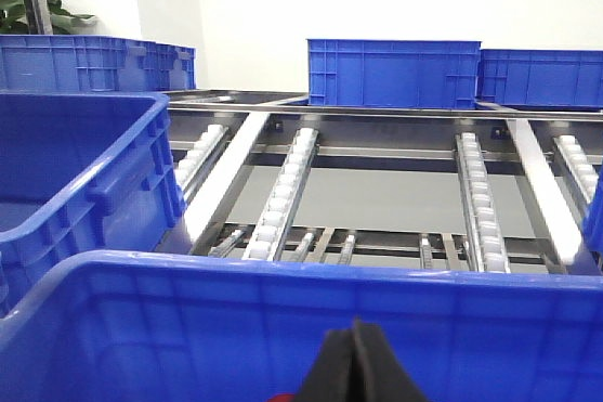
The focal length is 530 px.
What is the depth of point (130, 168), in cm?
56.1
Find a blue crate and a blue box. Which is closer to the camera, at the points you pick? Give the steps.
Blue crate: at (369, 74), depth: about 137.1 cm
Blue box: at (515, 77), depth: about 165.7 cm
Compare the depths: 137.1 < 165.7
Answer: blue crate
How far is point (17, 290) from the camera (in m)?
0.419
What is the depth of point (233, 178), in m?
0.806
